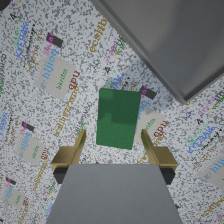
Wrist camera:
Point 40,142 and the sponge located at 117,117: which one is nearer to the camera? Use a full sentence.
Between point 40,142 and the sponge located at 117,117, the lens is nearest to the sponge located at 117,117.
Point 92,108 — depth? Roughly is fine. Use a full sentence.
Relative to the camera, point 92,108 sits at a depth of 7 inches.
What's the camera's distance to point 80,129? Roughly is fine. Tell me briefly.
Point 80,129 appears at a camera distance of 8 inches.
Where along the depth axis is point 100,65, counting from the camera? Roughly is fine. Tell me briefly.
Point 100,65 appears at a camera distance of 6 inches.
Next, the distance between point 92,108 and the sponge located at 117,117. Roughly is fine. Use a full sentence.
The estimated distance from the sponge located at 117,117 to point 92,108 is 2 inches.
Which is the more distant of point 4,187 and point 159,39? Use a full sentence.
Between point 4,187 and point 159,39, the more distant from the lens is point 4,187.
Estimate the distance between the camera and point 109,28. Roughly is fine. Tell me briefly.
The distance from the camera to point 109,28 is 6 inches.
